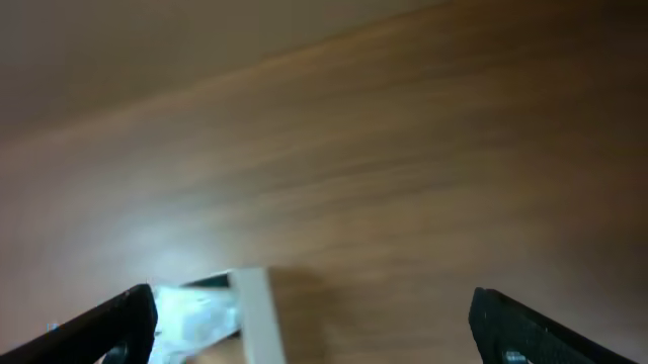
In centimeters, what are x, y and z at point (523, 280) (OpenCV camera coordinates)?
(25.5, 12.5, 40.9)

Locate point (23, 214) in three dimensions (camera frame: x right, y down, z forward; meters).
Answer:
(-0.531, 0.060, 0.582)

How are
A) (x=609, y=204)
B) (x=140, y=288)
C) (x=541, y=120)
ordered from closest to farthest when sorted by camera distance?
(x=140, y=288) → (x=609, y=204) → (x=541, y=120)

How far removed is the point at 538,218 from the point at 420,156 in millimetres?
170

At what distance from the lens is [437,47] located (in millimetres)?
508

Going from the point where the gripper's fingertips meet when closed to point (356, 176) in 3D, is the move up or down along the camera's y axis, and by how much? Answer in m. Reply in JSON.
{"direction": "up", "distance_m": 0.042}

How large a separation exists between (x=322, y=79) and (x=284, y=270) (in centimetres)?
30.5

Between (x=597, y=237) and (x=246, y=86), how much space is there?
546 mm

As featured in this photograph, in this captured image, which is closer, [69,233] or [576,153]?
[576,153]

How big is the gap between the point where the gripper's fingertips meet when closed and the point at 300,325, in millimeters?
389

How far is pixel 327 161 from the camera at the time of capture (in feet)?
1.631

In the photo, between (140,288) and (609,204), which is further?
(609,204)

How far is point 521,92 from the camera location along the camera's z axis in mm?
467

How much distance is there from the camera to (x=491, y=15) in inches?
19.87

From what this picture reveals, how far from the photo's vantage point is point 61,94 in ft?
1.718

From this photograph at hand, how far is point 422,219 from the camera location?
0.450 metres

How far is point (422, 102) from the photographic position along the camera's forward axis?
19.36 inches

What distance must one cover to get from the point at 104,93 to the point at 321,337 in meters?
0.519

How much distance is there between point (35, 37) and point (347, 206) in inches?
18.17

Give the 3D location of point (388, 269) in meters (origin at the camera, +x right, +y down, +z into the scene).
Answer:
(0.091, 0.119, 0.443)

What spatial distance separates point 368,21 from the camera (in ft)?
1.730

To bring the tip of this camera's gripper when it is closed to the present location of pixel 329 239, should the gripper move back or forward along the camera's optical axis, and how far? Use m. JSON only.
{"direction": "forward", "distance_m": 0.373}

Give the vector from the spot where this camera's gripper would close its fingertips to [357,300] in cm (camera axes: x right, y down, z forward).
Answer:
(5.0, 12.6, 34.6)

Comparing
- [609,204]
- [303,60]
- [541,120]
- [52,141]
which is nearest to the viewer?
[609,204]

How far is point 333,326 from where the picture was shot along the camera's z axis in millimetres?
439

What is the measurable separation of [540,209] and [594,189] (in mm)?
72

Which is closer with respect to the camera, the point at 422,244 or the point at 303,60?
the point at 422,244
